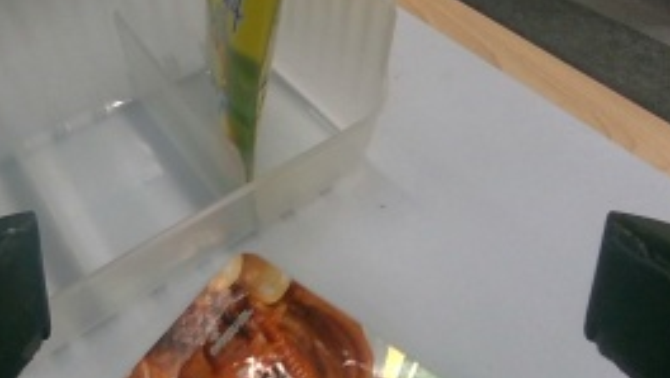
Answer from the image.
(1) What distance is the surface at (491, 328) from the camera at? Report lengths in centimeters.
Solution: 25.1
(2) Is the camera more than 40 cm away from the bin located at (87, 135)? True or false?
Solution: false
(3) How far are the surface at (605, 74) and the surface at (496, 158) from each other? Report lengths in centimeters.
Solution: 121.3
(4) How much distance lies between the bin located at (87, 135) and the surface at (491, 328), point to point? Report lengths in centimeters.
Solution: 23.7
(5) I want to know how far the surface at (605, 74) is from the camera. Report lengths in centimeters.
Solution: 137.1
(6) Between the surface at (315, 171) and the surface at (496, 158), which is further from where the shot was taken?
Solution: surface at (496, 158)
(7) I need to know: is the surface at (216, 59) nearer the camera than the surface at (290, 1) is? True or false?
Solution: true
